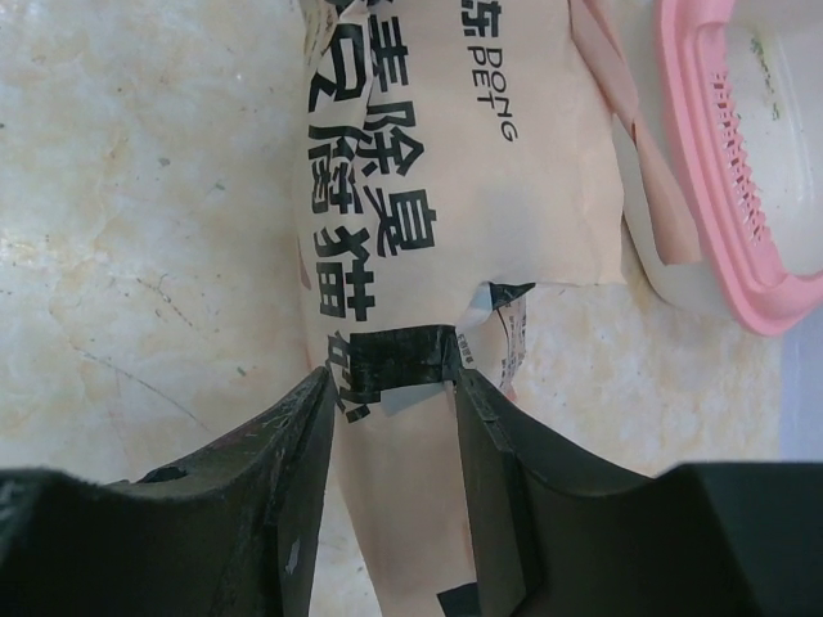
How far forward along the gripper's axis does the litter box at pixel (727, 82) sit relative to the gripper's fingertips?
Approximately 257 millimeters.
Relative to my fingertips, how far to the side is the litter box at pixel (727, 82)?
219 millimeters right.
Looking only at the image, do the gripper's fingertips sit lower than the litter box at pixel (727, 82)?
Yes.
